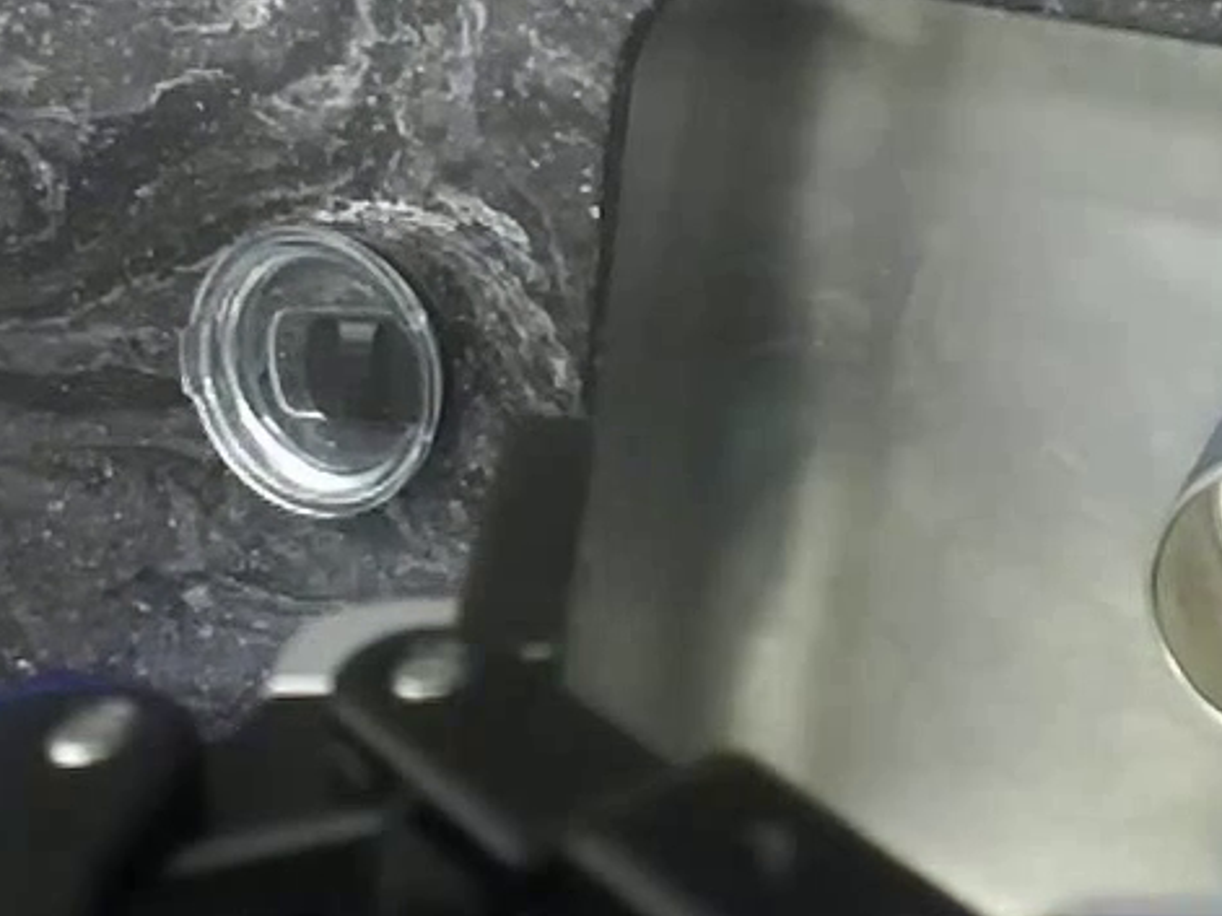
Prompt: What would you say the width of the lid at 310,361 is, in centimeters?
Response: 9.3 cm

Prompt: What depth does the camera see the lid at 310,361 at, in centimeters?
Response: 60.1 cm

